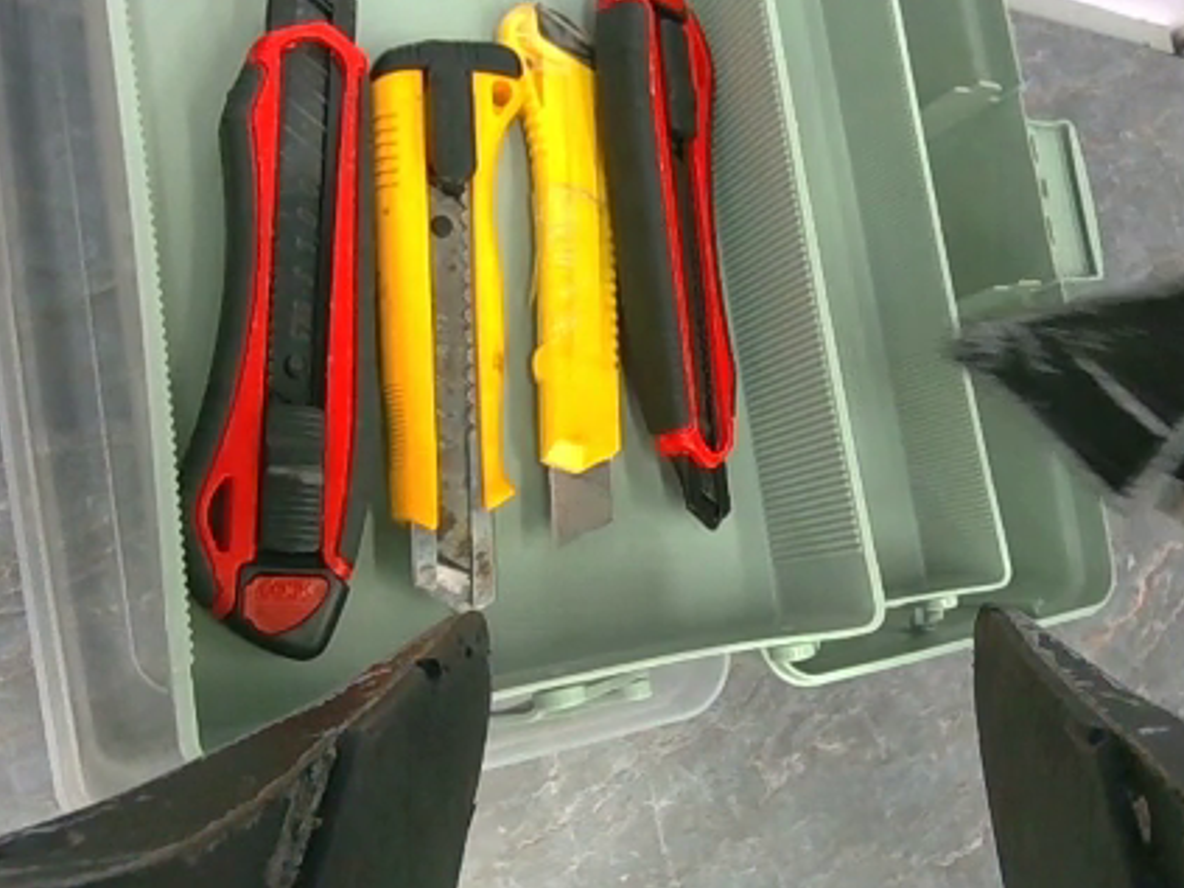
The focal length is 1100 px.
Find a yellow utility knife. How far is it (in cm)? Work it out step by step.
Location: (443, 96)
Edge pixels: (447, 43), (447, 600)
Size in the image = 600 - 43 = 557 px
Actual size ~ 13.8 cm
Distance from the camera = focal length * actual size / size in the image = 1100 * 13.8 / 557 = 27.3 cm
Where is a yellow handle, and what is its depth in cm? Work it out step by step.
Location: (575, 270)
Edge pixels: (536, 239), (608, 232)
Size in the image = sqrt((608 - 536)**2 + (239 - 232)**2) = 72 px
Actual size ~ 1.9 cm
Distance from the camera = focal length * actual size / size in the image = 1100 * 1.9 / 72 = 29.0 cm
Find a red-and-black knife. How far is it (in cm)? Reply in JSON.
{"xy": [270, 511], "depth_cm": 23.2}
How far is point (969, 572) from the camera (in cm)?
42.5
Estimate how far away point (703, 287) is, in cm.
30.6
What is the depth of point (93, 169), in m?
0.409
